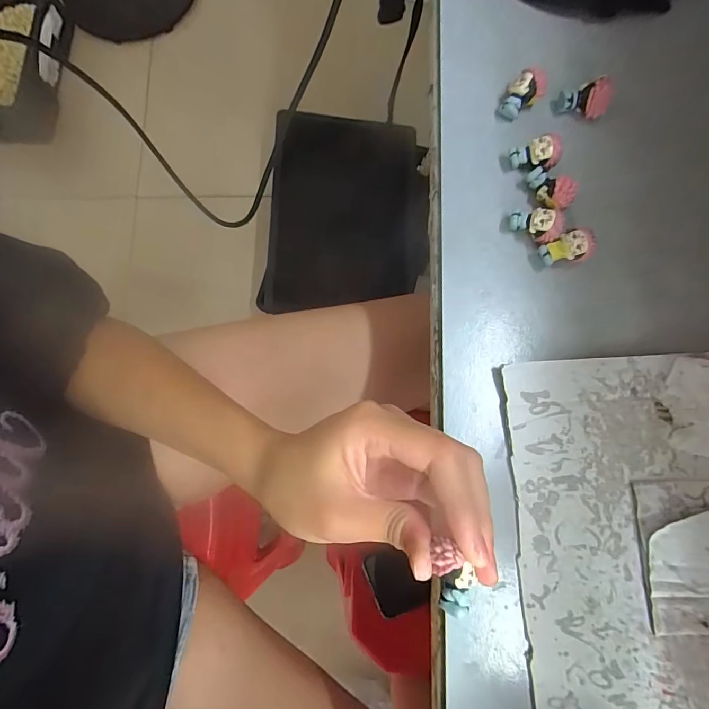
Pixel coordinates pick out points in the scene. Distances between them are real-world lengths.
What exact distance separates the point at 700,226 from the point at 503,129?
0.135 metres

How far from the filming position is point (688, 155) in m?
0.258

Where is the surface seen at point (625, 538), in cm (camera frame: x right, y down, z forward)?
(14.6, 9.9, 22.2)

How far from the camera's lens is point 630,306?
0.823 feet

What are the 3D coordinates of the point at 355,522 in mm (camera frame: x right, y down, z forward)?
(0, 75, 184)

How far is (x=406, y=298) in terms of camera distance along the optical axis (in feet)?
1.201

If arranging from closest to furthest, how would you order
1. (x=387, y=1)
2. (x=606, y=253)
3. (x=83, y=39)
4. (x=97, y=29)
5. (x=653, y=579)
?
(x=653, y=579)
(x=606, y=253)
(x=387, y=1)
(x=83, y=39)
(x=97, y=29)

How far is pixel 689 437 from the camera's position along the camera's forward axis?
228 millimetres

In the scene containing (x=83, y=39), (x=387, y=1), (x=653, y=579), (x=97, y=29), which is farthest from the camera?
(x=97, y=29)

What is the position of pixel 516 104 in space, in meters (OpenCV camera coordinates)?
(0.100, -0.154, 0.254)

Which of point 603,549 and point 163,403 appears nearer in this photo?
point 603,549

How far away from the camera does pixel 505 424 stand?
23.3 cm

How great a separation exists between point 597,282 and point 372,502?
191 mm

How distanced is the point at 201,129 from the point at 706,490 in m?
1.998

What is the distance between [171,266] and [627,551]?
3.839ft

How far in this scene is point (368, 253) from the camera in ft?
3.410

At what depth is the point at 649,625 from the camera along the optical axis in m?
0.214

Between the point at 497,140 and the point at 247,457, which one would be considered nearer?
the point at 247,457

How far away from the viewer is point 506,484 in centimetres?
22.8

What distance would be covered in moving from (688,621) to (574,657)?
0.200 feet

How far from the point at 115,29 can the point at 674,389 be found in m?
1.771

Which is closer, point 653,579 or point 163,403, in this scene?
point 653,579

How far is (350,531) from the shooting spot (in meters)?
0.185
